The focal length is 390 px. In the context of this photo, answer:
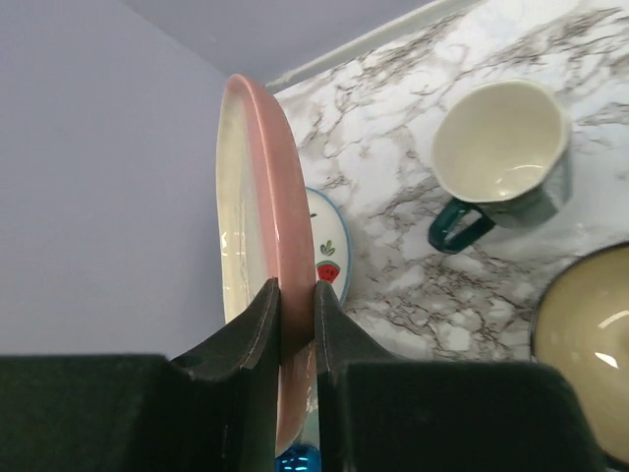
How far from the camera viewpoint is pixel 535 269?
0.31 metres

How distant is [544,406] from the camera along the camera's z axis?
0.102 feet

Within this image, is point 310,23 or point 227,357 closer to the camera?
point 227,357

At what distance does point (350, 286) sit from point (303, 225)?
0.29 metres

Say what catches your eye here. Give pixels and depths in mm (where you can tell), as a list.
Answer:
- dark green mug [501,162]: 312 mm
- cream-and-pink plate [257,187]

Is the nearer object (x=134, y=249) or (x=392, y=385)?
(x=392, y=385)

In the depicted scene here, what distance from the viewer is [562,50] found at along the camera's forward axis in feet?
1.10

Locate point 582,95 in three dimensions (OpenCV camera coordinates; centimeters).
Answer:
(22.2, -12.1, 31.9)

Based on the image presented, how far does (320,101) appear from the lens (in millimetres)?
512

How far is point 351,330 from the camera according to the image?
9.4 centimetres

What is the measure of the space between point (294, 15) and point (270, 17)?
1.21 inches

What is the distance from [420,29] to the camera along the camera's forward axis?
0.44 metres

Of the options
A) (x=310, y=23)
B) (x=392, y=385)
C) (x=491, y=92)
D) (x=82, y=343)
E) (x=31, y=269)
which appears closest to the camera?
(x=392, y=385)

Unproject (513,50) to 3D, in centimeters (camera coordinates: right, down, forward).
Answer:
(18.8, -18.2, 36.4)

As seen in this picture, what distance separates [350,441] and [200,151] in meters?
0.56

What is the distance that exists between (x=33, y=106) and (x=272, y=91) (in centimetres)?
31.3

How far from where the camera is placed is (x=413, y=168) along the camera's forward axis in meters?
0.40

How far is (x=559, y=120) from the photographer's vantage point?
0.22 m
